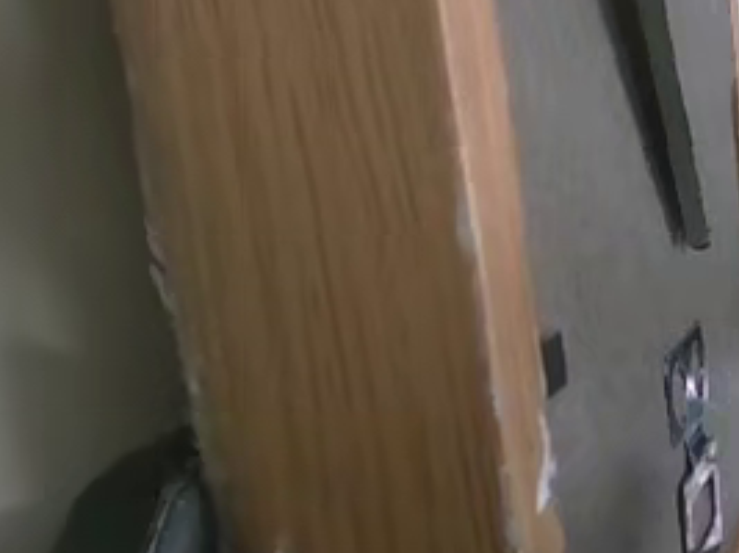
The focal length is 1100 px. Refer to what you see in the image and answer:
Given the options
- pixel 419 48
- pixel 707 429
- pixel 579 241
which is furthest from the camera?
pixel 707 429

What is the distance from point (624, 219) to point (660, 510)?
0.035m

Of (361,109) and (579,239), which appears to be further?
(579,239)

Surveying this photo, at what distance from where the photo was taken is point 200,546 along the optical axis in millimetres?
77

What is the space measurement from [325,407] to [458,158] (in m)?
0.019

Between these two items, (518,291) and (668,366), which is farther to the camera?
(668,366)

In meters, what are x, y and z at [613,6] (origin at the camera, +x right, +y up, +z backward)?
(0.027, 0.029, -0.121)

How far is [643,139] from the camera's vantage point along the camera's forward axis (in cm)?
12.9

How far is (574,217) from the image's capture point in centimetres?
10.2

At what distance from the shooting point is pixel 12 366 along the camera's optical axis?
0.086m

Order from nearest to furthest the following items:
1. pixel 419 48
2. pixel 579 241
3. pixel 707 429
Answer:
pixel 419 48 → pixel 579 241 → pixel 707 429

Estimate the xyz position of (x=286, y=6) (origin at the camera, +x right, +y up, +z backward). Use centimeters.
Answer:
(-0.5, 1.7, -7.0)

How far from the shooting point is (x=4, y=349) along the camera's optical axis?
0.279ft

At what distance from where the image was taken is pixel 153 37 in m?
0.074

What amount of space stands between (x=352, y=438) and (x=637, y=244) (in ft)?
0.206

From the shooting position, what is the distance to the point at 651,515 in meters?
0.121

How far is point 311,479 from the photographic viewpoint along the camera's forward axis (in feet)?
0.244

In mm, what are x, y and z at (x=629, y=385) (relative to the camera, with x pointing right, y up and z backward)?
(28, -12, -117)

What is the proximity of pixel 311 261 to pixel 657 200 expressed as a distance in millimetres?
73

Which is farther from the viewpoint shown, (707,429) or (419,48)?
(707,429)

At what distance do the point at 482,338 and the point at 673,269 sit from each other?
77 millimetres

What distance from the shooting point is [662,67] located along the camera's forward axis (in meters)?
0.133
